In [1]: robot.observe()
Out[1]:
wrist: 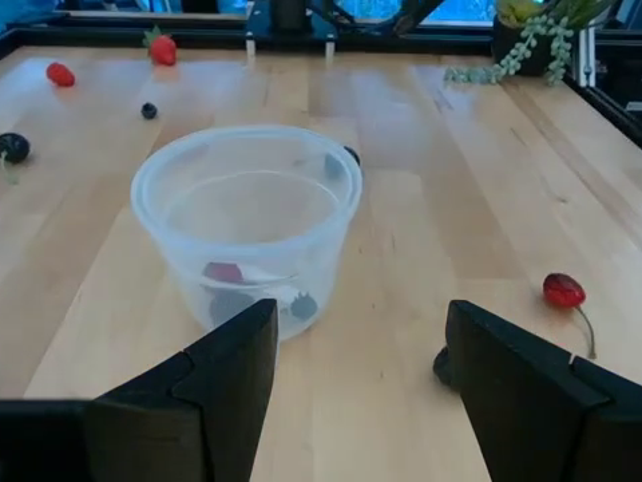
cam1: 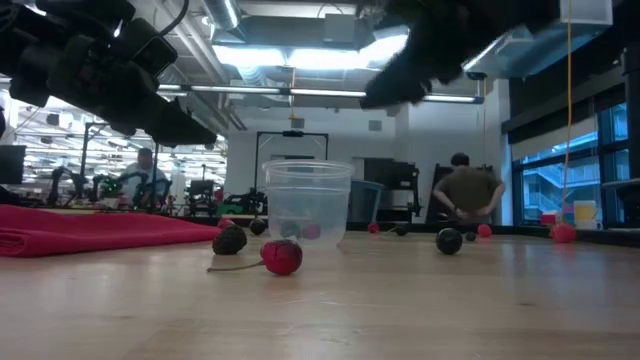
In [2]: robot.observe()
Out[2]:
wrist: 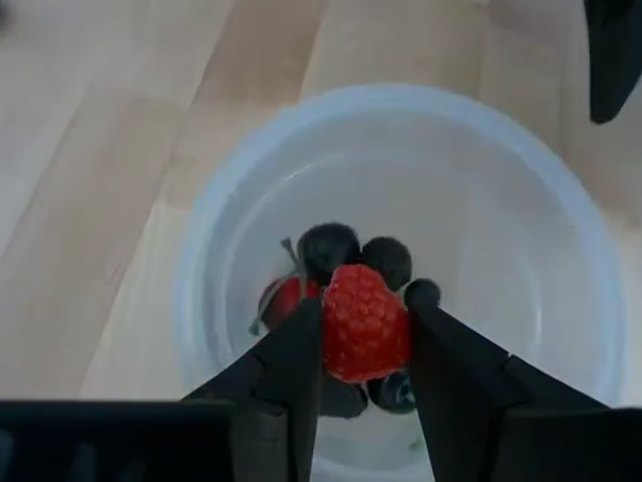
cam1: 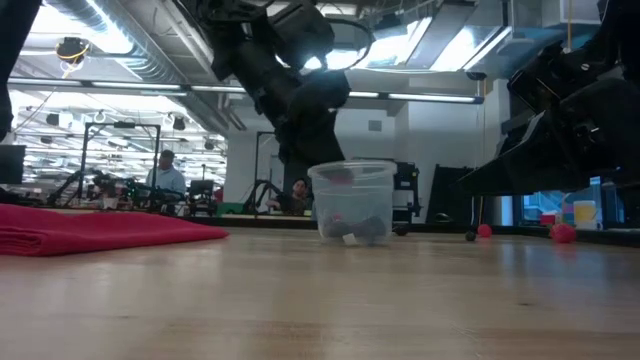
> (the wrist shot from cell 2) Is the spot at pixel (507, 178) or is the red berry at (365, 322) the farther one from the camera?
The spot at pixel (507, 178) is further.
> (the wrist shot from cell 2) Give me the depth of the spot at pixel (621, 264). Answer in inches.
Somewhere near 8.2 inches.
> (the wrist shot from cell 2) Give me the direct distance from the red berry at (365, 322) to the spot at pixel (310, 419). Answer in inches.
Roughly 1.0 inches.
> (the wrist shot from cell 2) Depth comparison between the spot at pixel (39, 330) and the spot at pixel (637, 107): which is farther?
Farther: the spot at pixel (637, 107)
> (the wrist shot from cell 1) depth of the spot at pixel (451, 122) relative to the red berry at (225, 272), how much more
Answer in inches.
By about 10.7 inches.
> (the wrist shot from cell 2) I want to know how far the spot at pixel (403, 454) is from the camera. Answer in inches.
Maybe 6.5 inches.
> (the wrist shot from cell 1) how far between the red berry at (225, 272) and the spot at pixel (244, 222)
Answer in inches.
Roughly 3.6 inches.
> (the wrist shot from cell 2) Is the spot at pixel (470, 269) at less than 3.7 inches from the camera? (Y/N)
N
